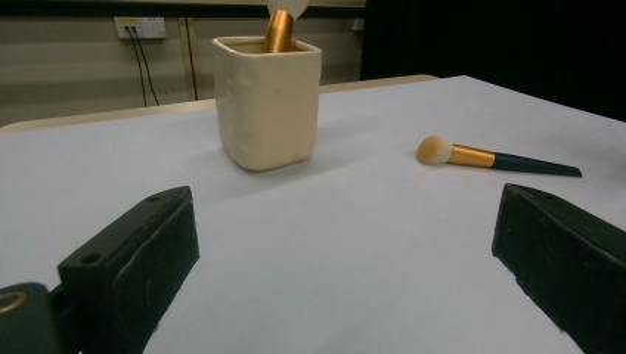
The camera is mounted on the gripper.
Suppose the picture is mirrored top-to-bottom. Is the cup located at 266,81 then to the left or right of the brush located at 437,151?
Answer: Left
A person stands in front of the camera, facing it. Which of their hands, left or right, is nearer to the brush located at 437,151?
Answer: Left
